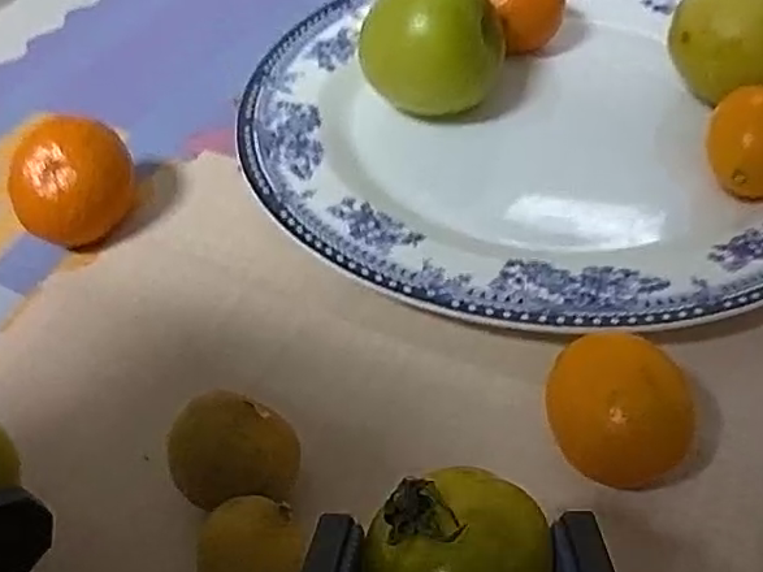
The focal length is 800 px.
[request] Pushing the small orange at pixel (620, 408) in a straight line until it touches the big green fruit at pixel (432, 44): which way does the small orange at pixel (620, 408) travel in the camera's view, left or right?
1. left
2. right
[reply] 1. left
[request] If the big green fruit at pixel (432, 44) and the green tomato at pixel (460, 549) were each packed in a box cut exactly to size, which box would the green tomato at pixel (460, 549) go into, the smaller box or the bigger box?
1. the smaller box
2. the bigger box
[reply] 1. the smaller box
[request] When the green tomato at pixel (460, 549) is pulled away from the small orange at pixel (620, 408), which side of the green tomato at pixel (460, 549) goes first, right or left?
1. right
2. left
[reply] 2. left
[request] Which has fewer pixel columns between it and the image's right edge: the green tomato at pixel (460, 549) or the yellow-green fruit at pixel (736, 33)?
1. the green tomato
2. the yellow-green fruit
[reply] 2. the yellow-green fruit
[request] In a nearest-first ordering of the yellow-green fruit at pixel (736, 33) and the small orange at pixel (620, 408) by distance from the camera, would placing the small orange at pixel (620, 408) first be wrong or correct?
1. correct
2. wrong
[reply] 1. correct
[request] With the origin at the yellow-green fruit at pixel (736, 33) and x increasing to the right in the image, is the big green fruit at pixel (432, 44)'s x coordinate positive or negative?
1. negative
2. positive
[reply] 1. negative
